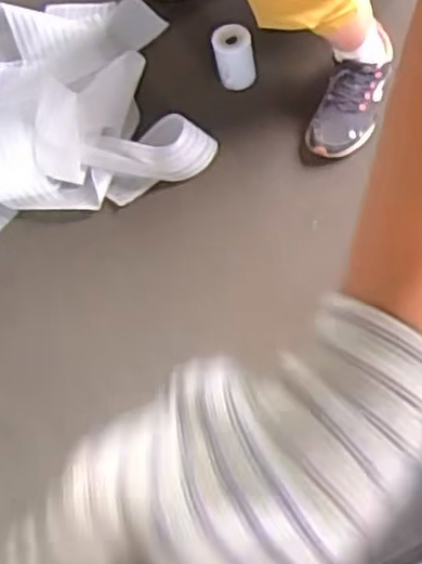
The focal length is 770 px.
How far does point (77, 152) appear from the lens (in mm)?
1336

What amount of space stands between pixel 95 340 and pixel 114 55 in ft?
1.78

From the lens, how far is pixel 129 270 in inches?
50.68

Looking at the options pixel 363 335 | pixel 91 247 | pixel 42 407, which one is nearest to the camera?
pixel 363 335

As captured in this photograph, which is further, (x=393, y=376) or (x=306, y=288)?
(x=306, y=288)

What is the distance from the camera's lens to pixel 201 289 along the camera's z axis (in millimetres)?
1264

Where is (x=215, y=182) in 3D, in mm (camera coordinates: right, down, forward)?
(9, -174, 1343)

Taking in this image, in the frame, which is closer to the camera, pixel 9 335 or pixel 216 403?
pixel 216 403

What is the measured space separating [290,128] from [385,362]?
1.19m

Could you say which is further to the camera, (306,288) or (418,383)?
(306,288)

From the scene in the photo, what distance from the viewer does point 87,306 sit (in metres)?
1.27

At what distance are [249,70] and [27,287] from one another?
0.54 metres

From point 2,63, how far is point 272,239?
0.64 m

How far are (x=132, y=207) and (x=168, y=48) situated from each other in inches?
13.93

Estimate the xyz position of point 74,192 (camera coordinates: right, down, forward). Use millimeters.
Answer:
(-234, -156, 1346)

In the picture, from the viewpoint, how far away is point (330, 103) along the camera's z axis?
4.226 ft

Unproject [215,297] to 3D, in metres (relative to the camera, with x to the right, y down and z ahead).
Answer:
(0.009, 0.024, 1.254)

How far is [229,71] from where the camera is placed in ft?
4.55

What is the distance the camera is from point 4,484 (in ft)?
3.72

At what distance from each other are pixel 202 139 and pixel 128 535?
1.17 metres

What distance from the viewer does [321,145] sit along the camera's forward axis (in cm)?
130.4

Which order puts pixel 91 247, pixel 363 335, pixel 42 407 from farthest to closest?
pixel 91 247
pixel 42 407
pixel 363 335

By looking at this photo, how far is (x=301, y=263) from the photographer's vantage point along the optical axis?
126.5 cm
